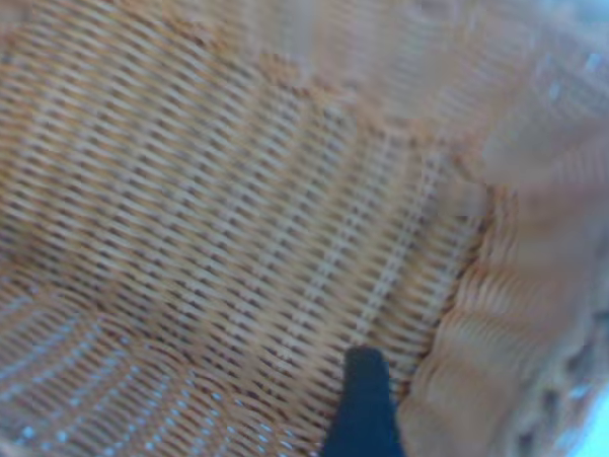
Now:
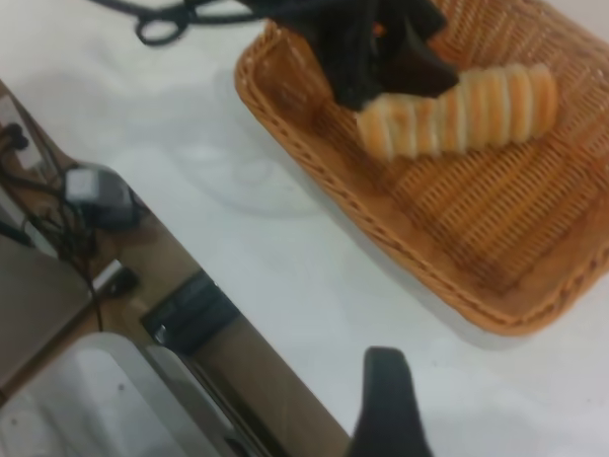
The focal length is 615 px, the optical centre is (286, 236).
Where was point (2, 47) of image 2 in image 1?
out of view
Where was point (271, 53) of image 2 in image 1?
out of view
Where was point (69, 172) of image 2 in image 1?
out of view
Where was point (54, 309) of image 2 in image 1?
out of view
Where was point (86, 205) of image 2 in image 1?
out of view
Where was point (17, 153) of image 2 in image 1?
out of view
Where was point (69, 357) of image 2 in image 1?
out of view
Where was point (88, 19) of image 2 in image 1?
out of view
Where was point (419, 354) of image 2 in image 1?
out of view
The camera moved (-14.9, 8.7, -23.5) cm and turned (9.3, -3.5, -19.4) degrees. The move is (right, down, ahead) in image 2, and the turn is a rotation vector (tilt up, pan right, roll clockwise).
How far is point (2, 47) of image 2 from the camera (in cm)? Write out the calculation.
Match in image 1: out of view, so can't triangulate
Depth ≈ 61.8 cm
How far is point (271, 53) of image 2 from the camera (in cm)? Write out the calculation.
Match in image 1: out of view, so can't triangulate
Depth ≈ 46.6 cm
